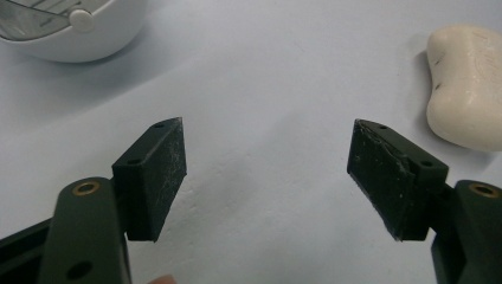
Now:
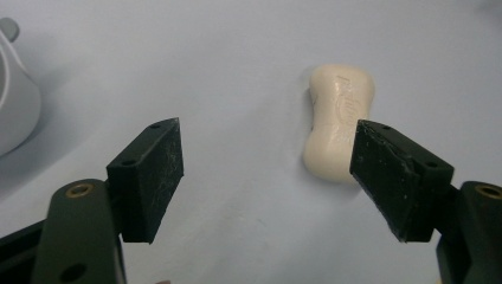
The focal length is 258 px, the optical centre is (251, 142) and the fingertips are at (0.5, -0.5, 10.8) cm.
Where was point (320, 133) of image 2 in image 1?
[454, 88]
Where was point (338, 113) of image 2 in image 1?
[478, 69]
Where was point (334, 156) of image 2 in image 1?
[476, 112]
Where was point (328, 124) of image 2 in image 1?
[465, 79]
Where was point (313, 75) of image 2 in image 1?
[436, 33]
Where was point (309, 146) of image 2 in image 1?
[437, 103]
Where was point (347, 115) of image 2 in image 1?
[489, 72]
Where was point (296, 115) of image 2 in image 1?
[408, 77]
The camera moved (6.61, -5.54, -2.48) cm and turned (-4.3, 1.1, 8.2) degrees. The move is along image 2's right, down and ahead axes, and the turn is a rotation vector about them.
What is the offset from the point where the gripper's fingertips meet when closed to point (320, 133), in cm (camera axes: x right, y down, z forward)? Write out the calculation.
In image 1: (454, 88)
Lens distortion: small
With the camera's turn undone = (454, 88) rotated by (4.3, -1.1, -8.2) degrees = (439, 40)
Parallax in x = 439 − 320 = 119 px
Pixels from centre = 439 − 251 = 188 px
Depth = (focal length × move right − pixels from centre × move ahead) / parallax = (258 × 6.61 − 188 × (-2.48)) / 119 = (1705.38 − (-466.24)) / 119 = 2171.62 / 119 = 18.2 cm
Right of the camera = (x − centre x) × depth / focal length = (320 − 251) × 18.2 / 258 = 4.9 cm
Down from the camera = (y − centre y) × depth / focal length = (133 − 142) × 18.2 / 258 = -0.6 cm
Offset = (right, down, depth) − fingertips = (4.9, -0.6, 18.2) − (0.5, -0.5, 10.8) = (4.4, -0.1, 7.4) cm
Would closing now pinch that exact spot? no
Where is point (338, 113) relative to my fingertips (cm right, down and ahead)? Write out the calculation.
In image 1: (478, 69)
Lens distortion: small
With the camera's turn undone = (478, 69) rotated by (4.3, -1.1, -8.2) degrees = (462, 17)
Parallax in x = 462 − 338 = 124 px
Pixels from centre = 462 − 251 = 211 px
Depth = (focal length × move right − pixels from centre × move ahead) / parallax = (258 × 6.61 − 211 × (-2.48)) / 124 = (1705.38 − (-523.28)) / 124 = 2228.66 / 124 = 18.0 cm
Right of the camera = (x − centre x) × depth / focal length = (338 − 251) × 18.0 / 258 = 6.1 cm
Down from the camera = (y − centre y) × depth / focal length = (113 − 142) × 18.0 / 258 = -2.0 cm
Offset = (right, down, depth) − fingertips = (6.1, -2.0, 18.0) − (0.5, -0.5, 10.8) = (5.6, -1.5, 7.2) cm
Would closing now pinch that exact spot? no
